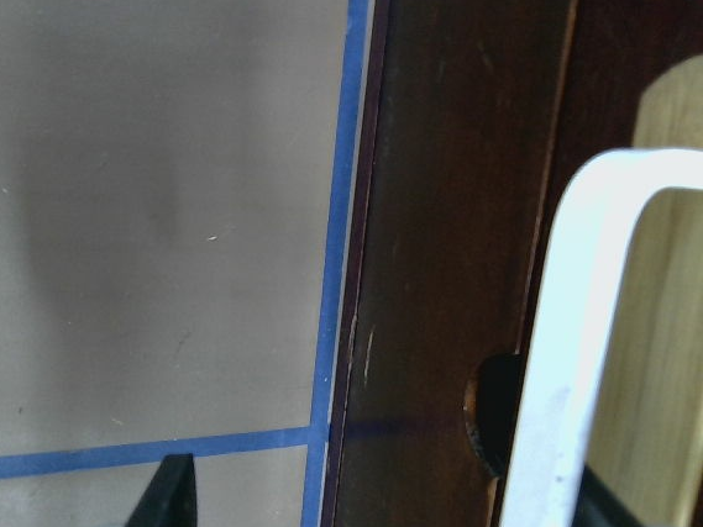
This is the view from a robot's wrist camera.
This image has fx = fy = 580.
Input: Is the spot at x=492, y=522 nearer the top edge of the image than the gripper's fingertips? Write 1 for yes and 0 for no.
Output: 0
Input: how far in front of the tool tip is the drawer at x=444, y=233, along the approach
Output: 6.9 cm
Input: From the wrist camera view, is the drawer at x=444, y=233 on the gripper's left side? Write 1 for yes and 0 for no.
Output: 0
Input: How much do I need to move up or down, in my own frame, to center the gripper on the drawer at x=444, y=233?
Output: Up: 4.3 cm
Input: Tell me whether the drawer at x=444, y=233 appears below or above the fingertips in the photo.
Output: Above
